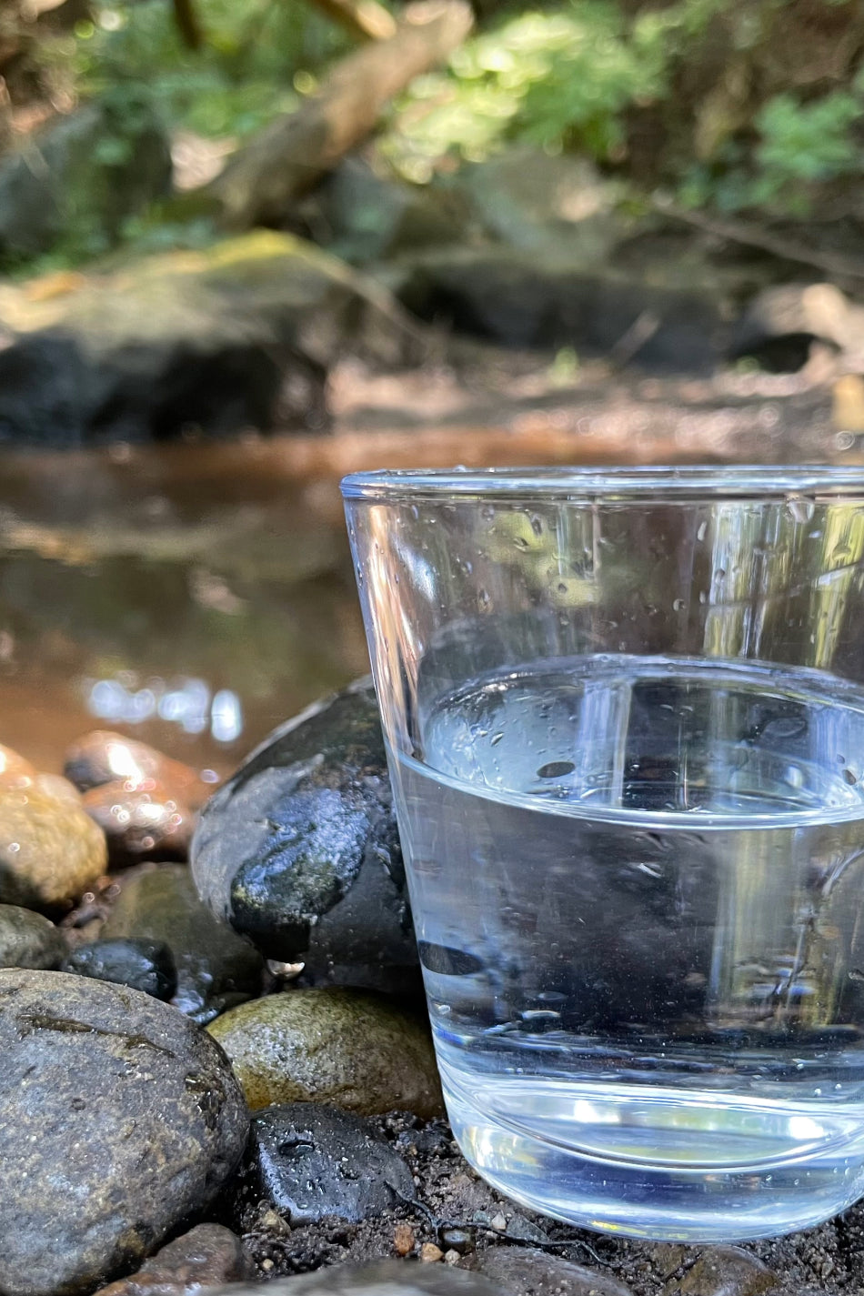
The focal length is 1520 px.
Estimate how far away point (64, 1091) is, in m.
0.231
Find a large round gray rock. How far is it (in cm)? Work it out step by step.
Pixel: (314, 849)
Opposite edges: (296, 719), (337, 984)
Apparent span = sqrt((337 - 296)^2 + (984 - 719)^2) = 268 px
Real span: about 5.3 cm
Depth = focal length * real span / apparent span = 1520 * 5.3 / 268 = 30.1 cm
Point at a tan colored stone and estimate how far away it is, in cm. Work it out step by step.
Pixel: (332, 1052)
Opposite edges: (210, 1032), (436, 1068)
Apparent span = sqrt((436 - 210)^2 + (1068 - 1032)^2) = 229 px
Real span: about 4.2 cm
Depth = focal length * real span / apparent span = 1520 * 4.2 / 229 = 27.9 cm
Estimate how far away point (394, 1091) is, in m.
0.277
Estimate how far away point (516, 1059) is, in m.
0.240
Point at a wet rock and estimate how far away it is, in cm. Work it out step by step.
Pixel: (565, 307)
Opposite edges: (405, 276), (723, 338)
Apparent span = sqrt((723 - 405)^2 + (338 - 276)^2) = 324 px
Real span: about 36.1 cm
Depth = focal length * real span / apparent span = 1520 * 36.1 / 324 = 169.4 cm
